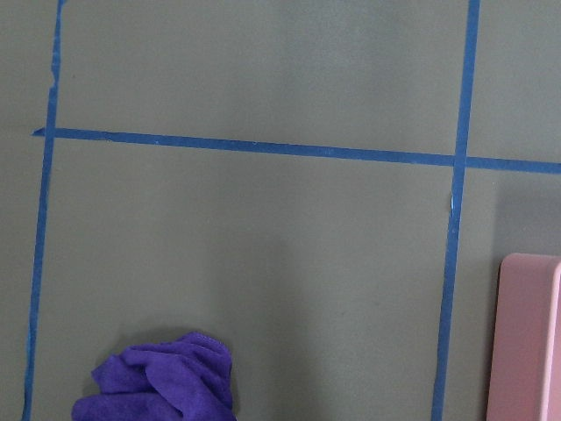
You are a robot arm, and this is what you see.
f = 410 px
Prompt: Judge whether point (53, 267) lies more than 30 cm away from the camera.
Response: yep

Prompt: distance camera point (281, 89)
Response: 39.0 cm

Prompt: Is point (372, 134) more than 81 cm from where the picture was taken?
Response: nope

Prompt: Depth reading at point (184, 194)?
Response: 39.8 cm

